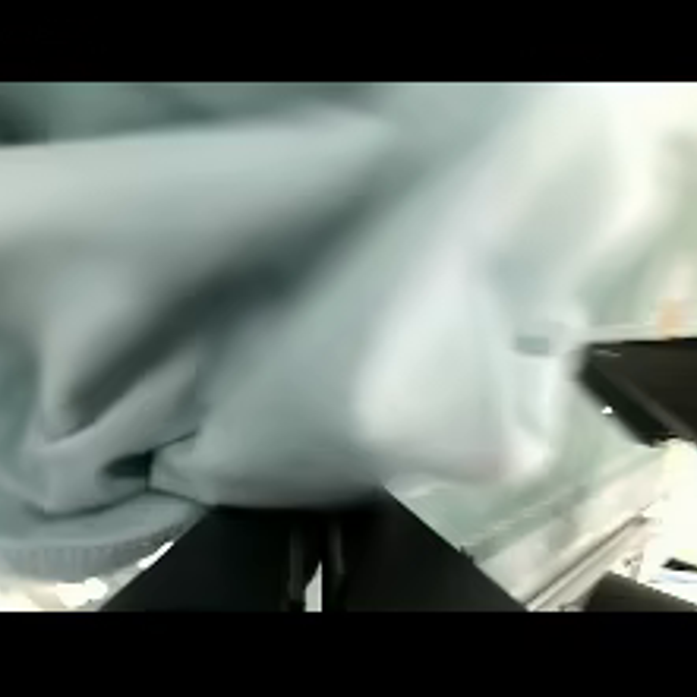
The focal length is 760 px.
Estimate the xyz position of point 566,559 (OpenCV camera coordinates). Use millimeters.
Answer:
(148, 144, 520)

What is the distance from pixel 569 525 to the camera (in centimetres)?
51.0

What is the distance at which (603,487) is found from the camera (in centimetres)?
55.5

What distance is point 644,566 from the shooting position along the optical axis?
708 mm

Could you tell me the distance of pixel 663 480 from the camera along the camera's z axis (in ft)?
2.282

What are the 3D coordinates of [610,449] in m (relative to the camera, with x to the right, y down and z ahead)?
(0.187, 0.072, 0.547)

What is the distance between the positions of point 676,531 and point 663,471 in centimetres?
13.5

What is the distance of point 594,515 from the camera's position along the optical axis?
0.551 m

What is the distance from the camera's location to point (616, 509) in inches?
23.33

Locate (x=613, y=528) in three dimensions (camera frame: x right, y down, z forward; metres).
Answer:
(0.207, 0.141, 0.597)

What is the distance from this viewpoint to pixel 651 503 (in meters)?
0.675

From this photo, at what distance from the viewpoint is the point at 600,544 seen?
0.580 m

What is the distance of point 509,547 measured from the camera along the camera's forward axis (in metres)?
0.432
